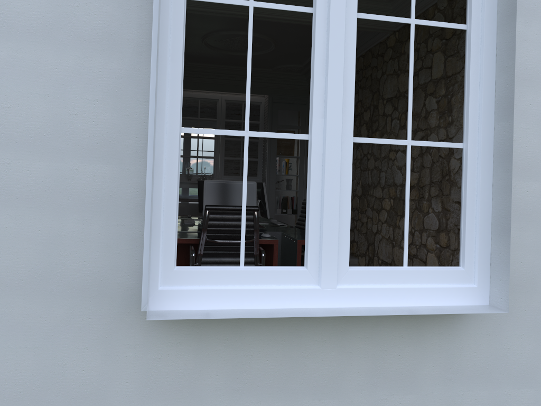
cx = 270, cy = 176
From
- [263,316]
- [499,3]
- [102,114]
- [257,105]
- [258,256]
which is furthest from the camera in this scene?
[257,105]

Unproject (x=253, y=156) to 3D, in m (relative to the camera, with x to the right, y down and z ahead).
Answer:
(-0.29, -0.35, 7.98)

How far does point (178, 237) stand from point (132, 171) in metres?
2.00

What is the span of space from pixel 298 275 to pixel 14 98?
1.36 metres

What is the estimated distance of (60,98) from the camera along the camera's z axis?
1907 mm

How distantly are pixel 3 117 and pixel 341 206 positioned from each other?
4.67 feet

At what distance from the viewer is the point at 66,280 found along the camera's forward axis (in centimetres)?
191

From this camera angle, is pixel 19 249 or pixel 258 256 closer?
pixel 19 249

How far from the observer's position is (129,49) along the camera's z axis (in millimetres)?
1961

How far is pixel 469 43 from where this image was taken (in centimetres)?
214

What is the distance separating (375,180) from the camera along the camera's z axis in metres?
5.06

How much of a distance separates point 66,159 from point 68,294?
550 mm

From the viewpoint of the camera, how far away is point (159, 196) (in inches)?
72.7

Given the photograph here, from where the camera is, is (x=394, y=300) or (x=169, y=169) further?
(x=394, y=300)

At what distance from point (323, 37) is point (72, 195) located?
1235mm

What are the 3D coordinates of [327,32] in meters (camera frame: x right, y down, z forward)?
(0.24, -0.62, 2.00)

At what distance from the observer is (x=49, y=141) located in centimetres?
190

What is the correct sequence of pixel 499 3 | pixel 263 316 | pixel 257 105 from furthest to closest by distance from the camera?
pixel 257 105, pixel 499 3, pixel 263 316

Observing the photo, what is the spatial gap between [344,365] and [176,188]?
110 centimetres

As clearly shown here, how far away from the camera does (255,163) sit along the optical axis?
26.2 ft

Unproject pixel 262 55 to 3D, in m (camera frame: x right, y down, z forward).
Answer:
(-0.11, -1.70, 6.55)

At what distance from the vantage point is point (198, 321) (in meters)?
2.00
